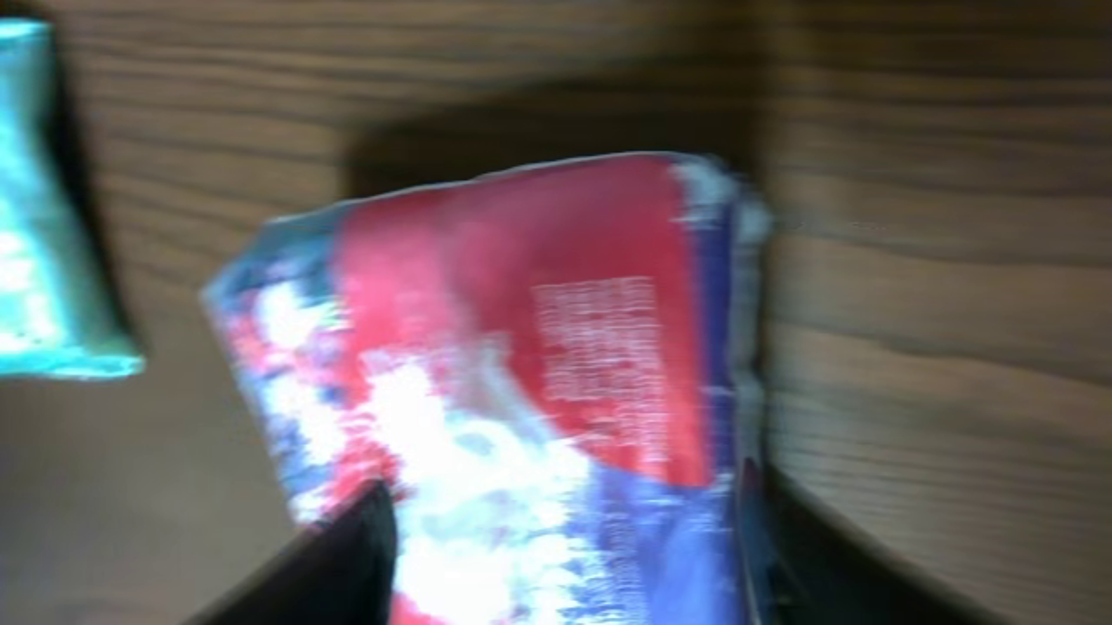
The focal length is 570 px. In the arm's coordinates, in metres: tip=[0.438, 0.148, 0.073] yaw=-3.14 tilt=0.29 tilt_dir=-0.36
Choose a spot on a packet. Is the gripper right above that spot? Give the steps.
Packet: at (483, 328)
Going straight down, the gripper lands at: (574, 459)
Gap right in the image ≈ -0.019 m
Gap up in the image ≈ 0.025 m
Image right, in the arm's axes = (cos(yaw), sin(yaw)) = (cos(-3.14), sin(-3.14)) = (-1.000, -0.002)
Image up, in the arm's axes = (-sin(yaw), cos(yaw)) = (0.002, -1.000)
Move = gap right × image right + gap up × image up = -0.019 × (-1.000, -0.002) + 0.025 × (0.002, -1.000) = (0.019, -0.025) m
Target = tip + move = (0.438, 0.148) + (0.019, -0.025) = (0.457, 0.123) m
Length of the move = √(0.019² + (-0.025)²) = 0.031 m
Lined up (within 0.02 m)? 0.031 ≥ 0.02, so no
